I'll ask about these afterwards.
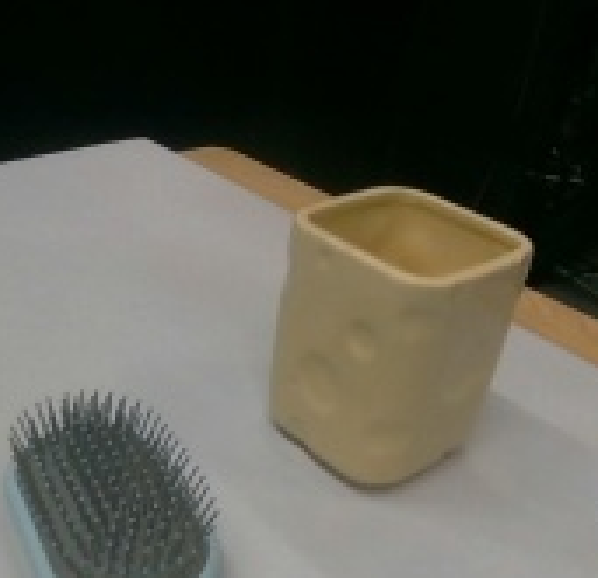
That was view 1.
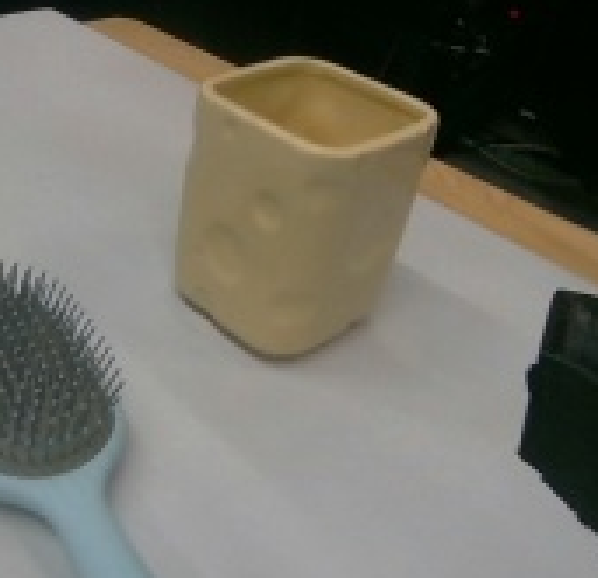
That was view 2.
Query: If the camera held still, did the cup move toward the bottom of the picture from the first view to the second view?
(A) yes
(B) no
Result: (B) no
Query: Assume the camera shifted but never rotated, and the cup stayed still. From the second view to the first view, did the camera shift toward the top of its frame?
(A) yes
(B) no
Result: (A) yes
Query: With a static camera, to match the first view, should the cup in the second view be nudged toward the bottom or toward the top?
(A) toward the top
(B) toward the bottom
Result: (B) toward the bottom
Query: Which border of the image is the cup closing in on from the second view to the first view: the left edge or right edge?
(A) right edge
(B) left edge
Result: (A) right edge
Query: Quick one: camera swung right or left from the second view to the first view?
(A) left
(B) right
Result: (A) left
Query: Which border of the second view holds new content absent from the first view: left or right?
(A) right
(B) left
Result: (A) right
